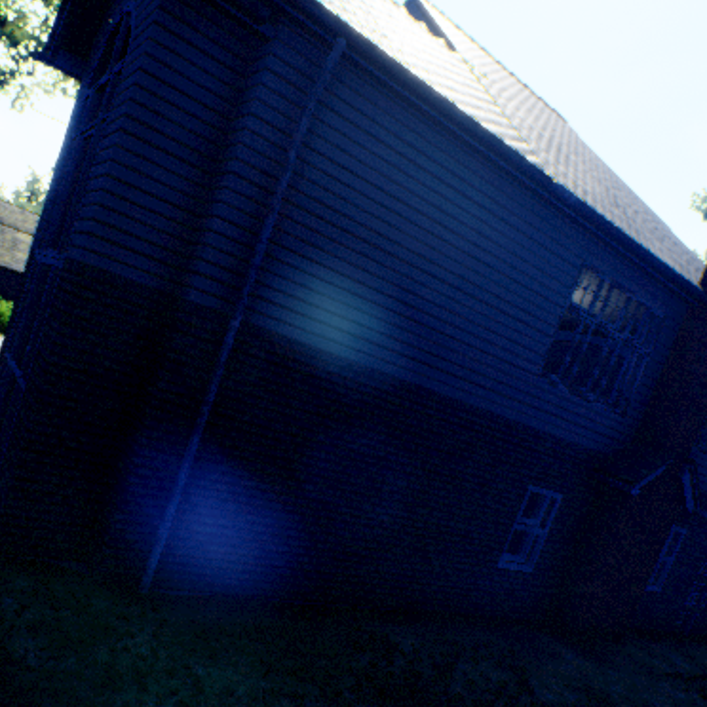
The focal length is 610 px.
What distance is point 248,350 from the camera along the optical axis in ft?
24.2

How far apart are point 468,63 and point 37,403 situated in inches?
376

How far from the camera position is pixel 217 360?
7061 mm

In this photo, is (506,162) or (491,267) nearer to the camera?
(506,162)

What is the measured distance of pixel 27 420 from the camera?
656 centimetres

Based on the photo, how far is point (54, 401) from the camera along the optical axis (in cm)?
662

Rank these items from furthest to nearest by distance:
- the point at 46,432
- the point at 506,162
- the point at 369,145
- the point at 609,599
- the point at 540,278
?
the point at 609,599
the point at 540,278
the point at 506,162
the point at 369,145
the point at 46,432

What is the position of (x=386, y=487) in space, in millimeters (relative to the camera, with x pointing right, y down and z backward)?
(482, 2023, -9106)

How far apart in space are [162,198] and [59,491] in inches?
144

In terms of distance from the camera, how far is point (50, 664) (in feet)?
16.3

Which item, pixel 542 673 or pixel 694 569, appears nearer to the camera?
pixel 542 673

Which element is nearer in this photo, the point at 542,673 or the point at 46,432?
the point at 46,432

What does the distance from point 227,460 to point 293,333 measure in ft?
5.95

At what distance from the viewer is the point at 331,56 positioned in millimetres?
7003

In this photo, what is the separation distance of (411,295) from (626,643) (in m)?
9.33

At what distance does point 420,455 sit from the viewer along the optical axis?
9.38 m

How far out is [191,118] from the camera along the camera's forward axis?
704 centimetres

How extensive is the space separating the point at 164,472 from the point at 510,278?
5.93m

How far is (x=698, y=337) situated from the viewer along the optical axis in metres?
12.4

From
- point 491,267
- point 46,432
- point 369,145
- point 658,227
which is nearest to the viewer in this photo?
point 46,432

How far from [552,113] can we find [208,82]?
11.7 metres

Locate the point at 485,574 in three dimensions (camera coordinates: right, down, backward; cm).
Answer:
(233, 396, -1087)

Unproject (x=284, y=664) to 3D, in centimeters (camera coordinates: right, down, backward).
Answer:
(-77, 349, -649)
